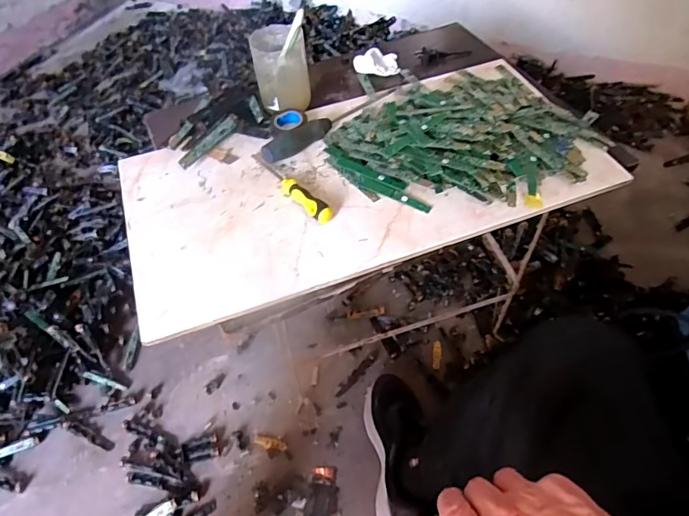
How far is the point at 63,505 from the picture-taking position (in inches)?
30.34

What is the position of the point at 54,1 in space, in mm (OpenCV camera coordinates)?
(-894, -789, 1478)

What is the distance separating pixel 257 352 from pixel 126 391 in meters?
0.246

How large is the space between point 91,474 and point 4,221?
0.634 metres

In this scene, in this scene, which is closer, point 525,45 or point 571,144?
point 571,144

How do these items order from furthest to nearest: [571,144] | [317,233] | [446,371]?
[446,371], [571,144], [317,233]

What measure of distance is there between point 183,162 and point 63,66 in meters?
1.196

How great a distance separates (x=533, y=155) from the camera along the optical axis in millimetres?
576

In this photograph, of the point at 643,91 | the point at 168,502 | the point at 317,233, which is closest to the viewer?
the point at 317,233

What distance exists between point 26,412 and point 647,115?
4.764 ft

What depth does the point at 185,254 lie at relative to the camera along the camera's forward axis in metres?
0.531

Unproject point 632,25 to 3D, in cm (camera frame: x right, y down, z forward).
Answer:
(69.7, -56.4, 116.1)

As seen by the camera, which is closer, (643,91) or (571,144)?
(571,144)

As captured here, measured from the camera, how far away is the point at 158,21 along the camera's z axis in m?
1.572

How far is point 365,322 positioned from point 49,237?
2.369 feet

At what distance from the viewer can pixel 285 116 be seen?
2.098ft

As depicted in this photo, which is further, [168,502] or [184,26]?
[184,26]

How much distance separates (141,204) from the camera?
0.576 meters

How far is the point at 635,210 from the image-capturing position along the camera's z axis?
1052 millimetres

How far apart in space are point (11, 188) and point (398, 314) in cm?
97.3

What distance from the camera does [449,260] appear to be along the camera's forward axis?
101.3 centimetres

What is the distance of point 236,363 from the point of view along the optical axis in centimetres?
92.4

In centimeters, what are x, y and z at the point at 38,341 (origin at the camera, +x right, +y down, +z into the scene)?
(-54.7, 14.9, 85.6)
